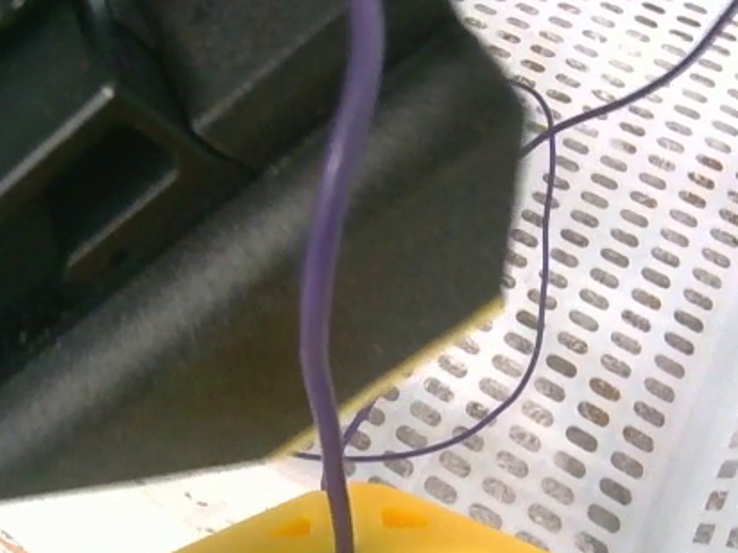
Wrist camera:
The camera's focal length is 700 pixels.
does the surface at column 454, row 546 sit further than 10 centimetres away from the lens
no
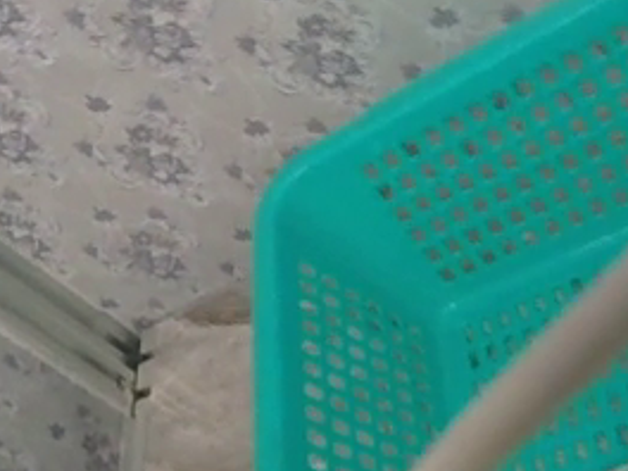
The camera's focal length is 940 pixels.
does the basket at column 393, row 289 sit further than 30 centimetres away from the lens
yes
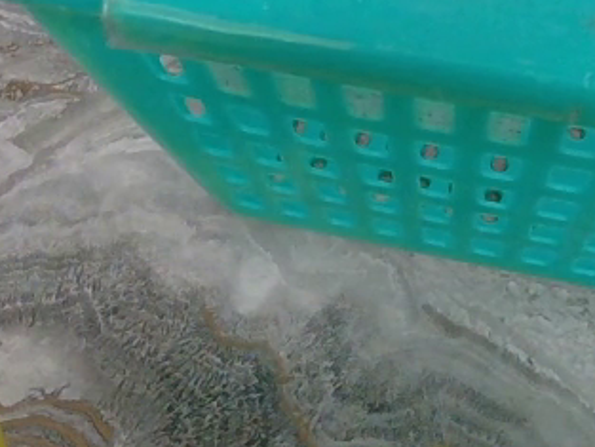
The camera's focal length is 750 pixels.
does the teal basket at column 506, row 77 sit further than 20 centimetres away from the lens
no
